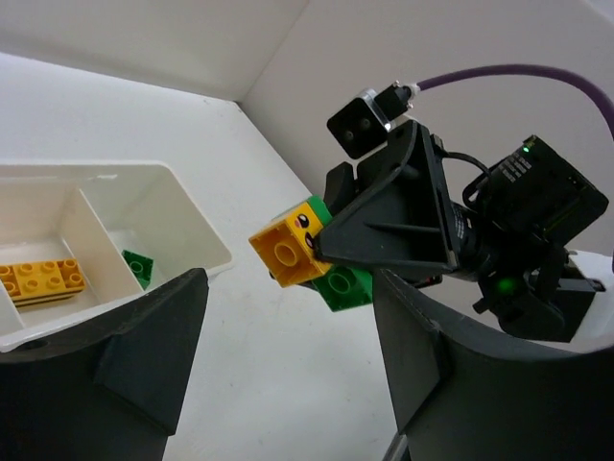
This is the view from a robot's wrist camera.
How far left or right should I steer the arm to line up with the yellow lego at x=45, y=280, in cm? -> 20.9 centimetres left
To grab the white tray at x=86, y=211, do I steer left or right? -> left
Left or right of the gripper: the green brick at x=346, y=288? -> right
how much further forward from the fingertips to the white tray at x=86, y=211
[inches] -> 5.6 inches
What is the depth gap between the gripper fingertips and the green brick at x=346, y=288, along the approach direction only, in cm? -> 2.2 centimetres
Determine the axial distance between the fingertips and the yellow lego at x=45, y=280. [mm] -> 81 millimetres
